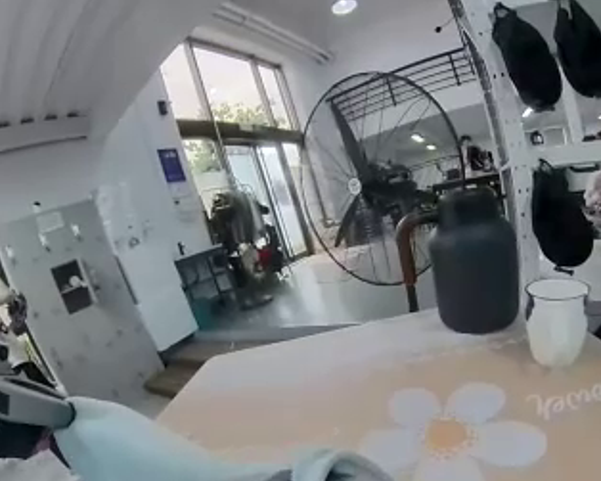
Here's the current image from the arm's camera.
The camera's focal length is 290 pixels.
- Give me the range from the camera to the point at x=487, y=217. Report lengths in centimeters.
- Around 39.4cm.
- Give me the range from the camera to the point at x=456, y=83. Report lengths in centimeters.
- Around 528.4cm.
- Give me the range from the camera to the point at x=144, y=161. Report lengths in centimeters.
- Around 336.0cm.
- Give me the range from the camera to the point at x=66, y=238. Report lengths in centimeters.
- Around 226.2cm.
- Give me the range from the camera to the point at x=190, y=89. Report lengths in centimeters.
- Around 454.7cm.
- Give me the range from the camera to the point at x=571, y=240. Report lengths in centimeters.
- Around 57.3cm.
